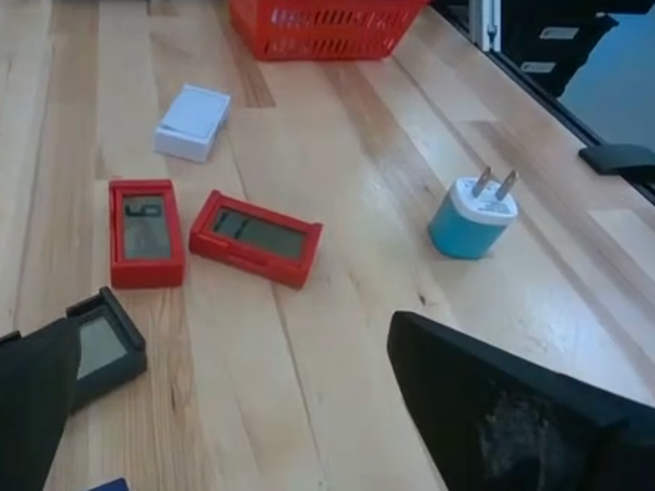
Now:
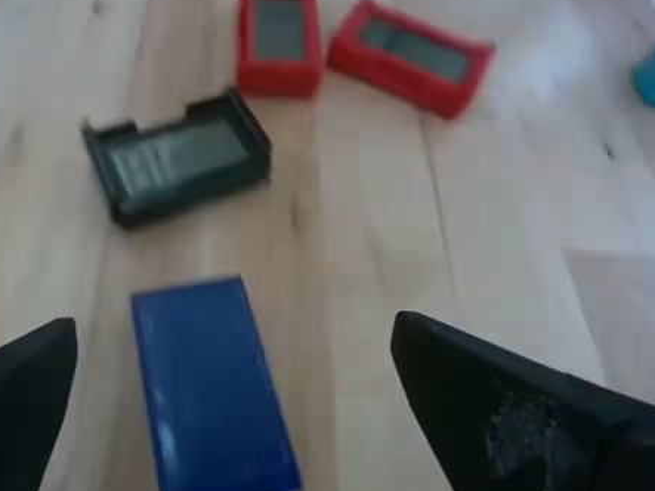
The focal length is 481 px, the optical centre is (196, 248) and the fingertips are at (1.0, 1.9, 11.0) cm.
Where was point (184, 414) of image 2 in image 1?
out of view
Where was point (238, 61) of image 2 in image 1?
[111, 261]
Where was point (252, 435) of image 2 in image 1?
out of view
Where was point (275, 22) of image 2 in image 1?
[143, 219]
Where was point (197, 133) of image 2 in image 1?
[77, 336]
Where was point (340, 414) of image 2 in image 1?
out of view
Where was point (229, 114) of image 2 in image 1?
[106, 314]
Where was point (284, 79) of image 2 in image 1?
[152, 274]
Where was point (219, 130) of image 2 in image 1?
[97, 329]
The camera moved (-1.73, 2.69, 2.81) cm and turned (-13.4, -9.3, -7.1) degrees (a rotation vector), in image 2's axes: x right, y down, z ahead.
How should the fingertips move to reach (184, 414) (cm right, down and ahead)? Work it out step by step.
Match in image 1: out of view, so can't triangulate
Estimated depth ≈ 10.0 cm
Right of the camera = (x - centre x) · depth / focal length = (184 - 196) · 10.0 / 481 = -0.2 cm
Down from the camera = (y - centre y) · depth / focal length = (414 - 248) · 10.0 / 481 = 3.5 cm
Offset = (right, down, depth) - fingertips = (-0.2, 3.5, 10.0) - (1.0, 1.9, 11.0) = (-1.2, 1.6, -1.0) cm
Between the fingers? maybe
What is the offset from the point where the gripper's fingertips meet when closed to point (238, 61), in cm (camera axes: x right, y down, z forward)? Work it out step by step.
Match in image 1: (111, 261)
Lens distortion: small
Corrected for the turn = (111, 261) rotated by (13.4, 9.3, 7.1) degrees = (195, 142)
Disparity in y = 142 - 61 = 81 px
Pixels from centre = 142 - 248 = -106 px
Depth = (focal length · move down - pixels from centre · move ahead) / disparity = (481 · 2.69 - (-106) · 2.81) / 81 = (1293.89 - (-297.86)) / 81 = 1591.75 / 81 = 19.7 cm
Right of the camera = (x - centre x) · depth / focal length = (238 - 196) · 19.7 / 481 = 1.7 cm
Down from the camera = (y - centre y) · depth / focal length = (61 - 248) · 19.7 / 481 = -7.7 cm
Offset = (right, down, depth) - fingertips = (1.7, -7.7, 19.7) - (1.0, 1.9, 11.0) = (0.7, -9.6, 8.7) cm
Between the fingers? no
